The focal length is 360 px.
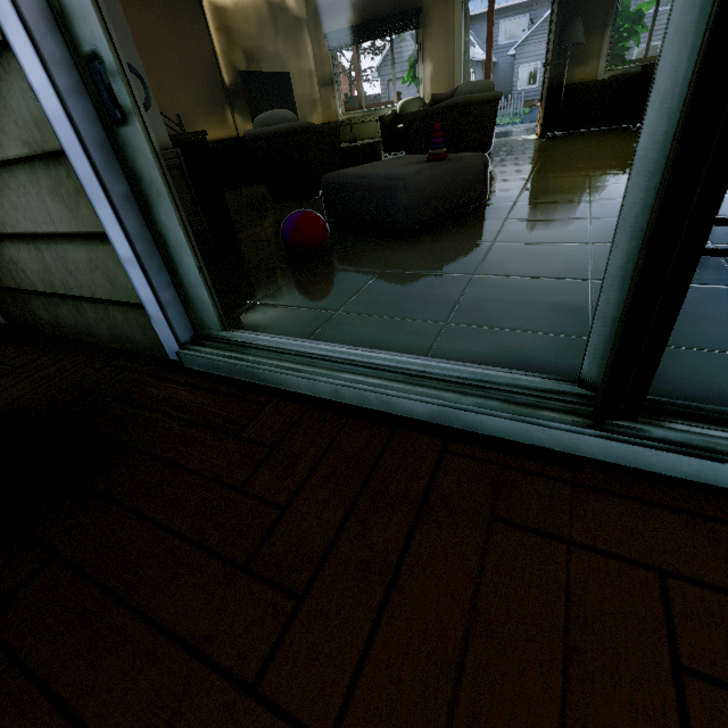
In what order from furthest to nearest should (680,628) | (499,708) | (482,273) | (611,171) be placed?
(611,171) > (482,273) > (680,628) > (499,708)

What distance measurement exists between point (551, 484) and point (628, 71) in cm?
810

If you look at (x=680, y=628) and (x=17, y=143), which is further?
(x=17, y=143)

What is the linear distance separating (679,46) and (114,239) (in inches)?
57.4

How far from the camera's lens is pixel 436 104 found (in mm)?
4285

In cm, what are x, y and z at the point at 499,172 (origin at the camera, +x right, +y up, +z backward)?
(152, 214, -407)

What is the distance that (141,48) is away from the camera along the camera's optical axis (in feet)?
15.6

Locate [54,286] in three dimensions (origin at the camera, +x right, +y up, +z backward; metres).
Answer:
(-1.35, 0.34, -1.59)

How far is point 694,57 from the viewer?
531 millimetres

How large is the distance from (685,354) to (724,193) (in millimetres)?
751

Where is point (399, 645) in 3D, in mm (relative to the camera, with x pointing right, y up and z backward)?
(58, -459, -594)

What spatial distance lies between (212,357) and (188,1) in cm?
676

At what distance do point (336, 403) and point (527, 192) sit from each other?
292cm

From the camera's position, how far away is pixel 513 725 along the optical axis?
19.8 inches

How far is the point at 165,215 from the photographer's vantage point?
119 centimetres

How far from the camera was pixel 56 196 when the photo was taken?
123 cm

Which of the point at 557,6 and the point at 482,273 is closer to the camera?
the point at 482,273

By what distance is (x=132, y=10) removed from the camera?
4609 mm

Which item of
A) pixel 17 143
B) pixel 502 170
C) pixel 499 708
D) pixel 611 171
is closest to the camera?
pixel 499 708

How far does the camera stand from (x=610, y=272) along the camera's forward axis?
2.39ft

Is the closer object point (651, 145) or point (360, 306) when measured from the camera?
point (651, 145)

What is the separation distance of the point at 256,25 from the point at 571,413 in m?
8.44

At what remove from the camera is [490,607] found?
2.04 feet
